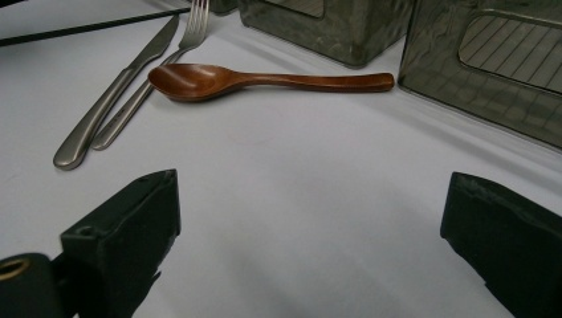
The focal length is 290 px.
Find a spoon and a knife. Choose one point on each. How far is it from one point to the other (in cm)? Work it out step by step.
Spoon: at (188, 82), depth ≈ 21.4 cm
Knife: at (69, 155), depth ≈ 19.1 cm
Gap across the image ≈ 9.1 cm
Depth gap = 21.4 − 19.1 = 2.3 cm
Straight-line distance = √(gap across the image² + depth gap²) = √(9.1² + 2.3²) = 9.4 cm
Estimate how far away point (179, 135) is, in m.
0.20
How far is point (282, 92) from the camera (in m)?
0.22
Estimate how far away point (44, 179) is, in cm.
18.5
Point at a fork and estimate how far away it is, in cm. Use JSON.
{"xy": [198, 20], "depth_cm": 31.0}
